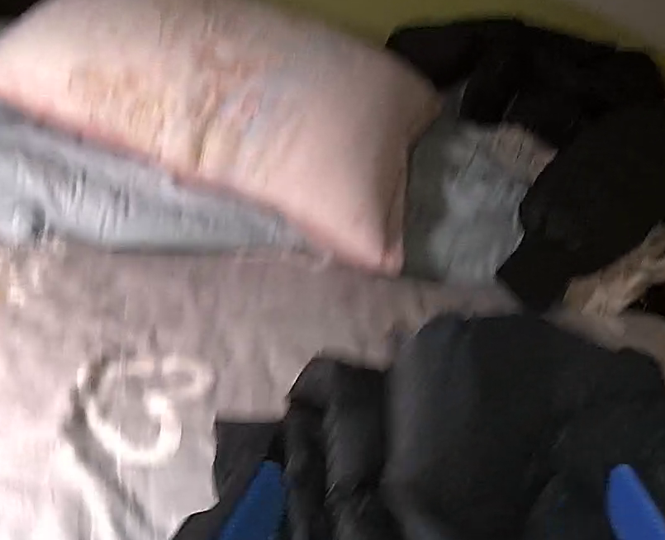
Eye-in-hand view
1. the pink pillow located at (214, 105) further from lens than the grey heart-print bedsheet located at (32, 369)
yes
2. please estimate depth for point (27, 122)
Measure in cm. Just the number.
62.4
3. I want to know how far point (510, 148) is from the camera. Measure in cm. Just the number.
85.4
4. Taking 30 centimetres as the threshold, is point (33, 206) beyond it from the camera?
yes
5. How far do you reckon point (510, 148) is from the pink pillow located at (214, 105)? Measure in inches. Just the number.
20.6
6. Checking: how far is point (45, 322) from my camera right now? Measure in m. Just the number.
0.473
